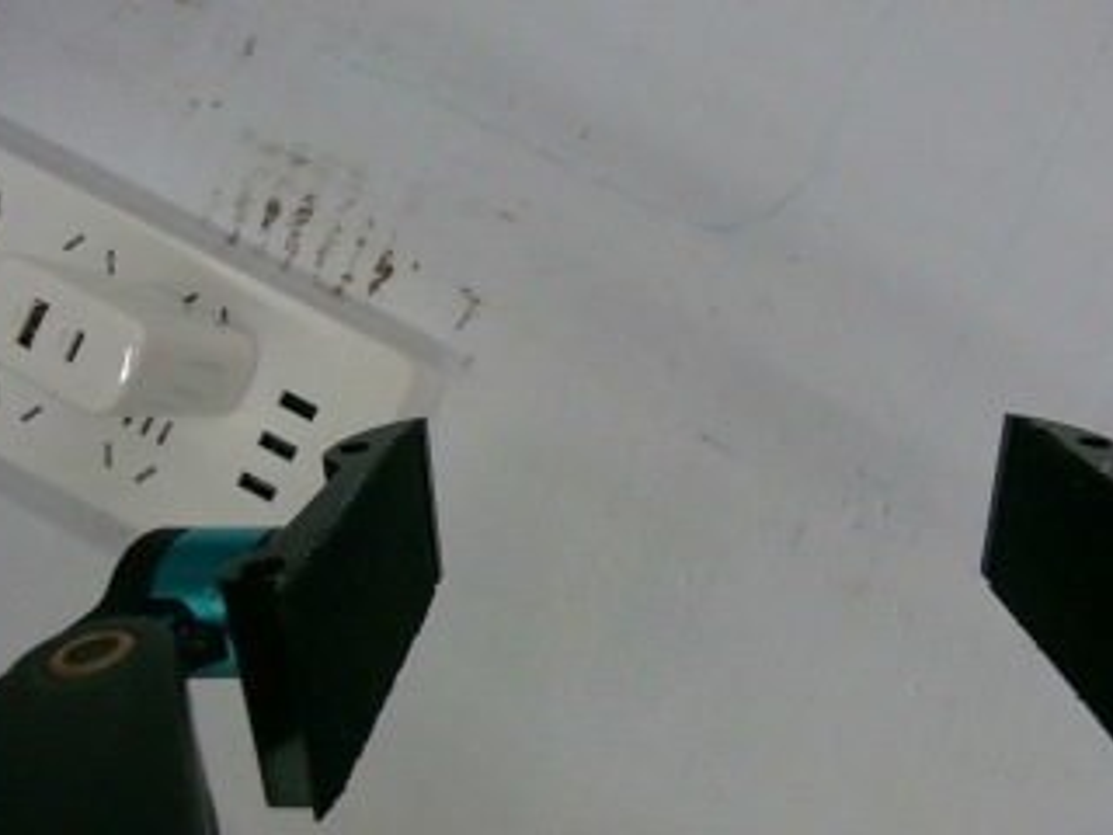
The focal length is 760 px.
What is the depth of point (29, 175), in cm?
23.7
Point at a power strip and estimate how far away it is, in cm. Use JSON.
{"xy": [206, 426], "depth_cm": 23.2}
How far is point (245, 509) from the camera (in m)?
0.230
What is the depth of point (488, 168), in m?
0.261
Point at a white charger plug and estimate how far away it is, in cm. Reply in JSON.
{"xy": [102, 342], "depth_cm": 18.7}
